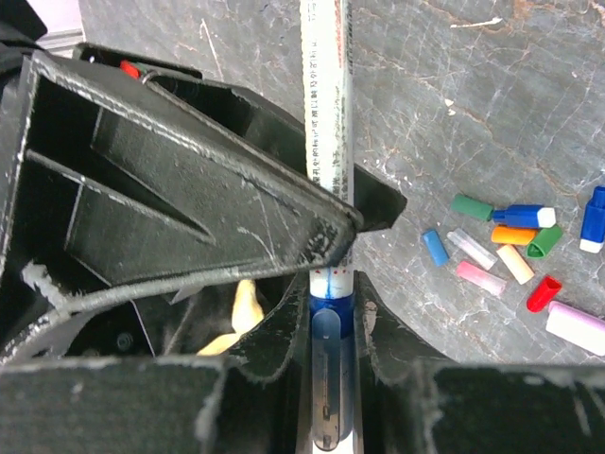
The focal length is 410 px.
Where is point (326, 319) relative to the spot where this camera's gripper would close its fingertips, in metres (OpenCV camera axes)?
(-0.005, 0.006, -0.039)

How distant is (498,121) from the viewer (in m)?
0.258

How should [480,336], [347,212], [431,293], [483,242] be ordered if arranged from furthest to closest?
[431,293], [480,336], [483,242], [347,212]

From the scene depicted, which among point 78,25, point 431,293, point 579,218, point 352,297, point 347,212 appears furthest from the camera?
point 78,25

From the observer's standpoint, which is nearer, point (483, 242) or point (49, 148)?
point (49, 148)

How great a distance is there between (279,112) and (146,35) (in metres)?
0.537

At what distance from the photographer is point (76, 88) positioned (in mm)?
99

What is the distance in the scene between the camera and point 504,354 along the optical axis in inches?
13.50

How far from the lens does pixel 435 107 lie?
0.290 meters

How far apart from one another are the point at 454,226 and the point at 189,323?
0.273 metres

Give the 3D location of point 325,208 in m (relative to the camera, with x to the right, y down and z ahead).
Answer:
(0.005, -0.004, 0.090)

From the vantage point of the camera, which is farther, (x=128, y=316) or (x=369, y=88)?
(x=369, y=88)

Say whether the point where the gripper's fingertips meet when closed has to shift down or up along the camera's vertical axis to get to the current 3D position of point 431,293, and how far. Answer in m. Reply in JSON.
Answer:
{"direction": "down", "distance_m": 0.045}

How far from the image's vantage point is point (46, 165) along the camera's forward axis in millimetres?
110

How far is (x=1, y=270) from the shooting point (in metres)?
0.120

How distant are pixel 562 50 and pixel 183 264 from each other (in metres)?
0.230

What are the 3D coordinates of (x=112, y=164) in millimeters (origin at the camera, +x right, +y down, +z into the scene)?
(-51, -17, 116)

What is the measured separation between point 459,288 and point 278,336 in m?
0.301

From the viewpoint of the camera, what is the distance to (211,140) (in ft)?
0.318

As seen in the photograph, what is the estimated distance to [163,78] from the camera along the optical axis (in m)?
0.128

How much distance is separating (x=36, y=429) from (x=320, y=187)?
0.073 meters

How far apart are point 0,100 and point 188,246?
0.091m

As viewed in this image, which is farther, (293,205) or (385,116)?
(385,116)

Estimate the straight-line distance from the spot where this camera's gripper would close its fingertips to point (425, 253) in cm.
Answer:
23.7

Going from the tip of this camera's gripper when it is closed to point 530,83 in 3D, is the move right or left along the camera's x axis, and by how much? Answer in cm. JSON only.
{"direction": "right", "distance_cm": 12.5}

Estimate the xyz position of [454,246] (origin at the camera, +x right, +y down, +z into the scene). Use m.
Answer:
(0.128, 0.016, 0.334)

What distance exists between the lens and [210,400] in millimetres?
35
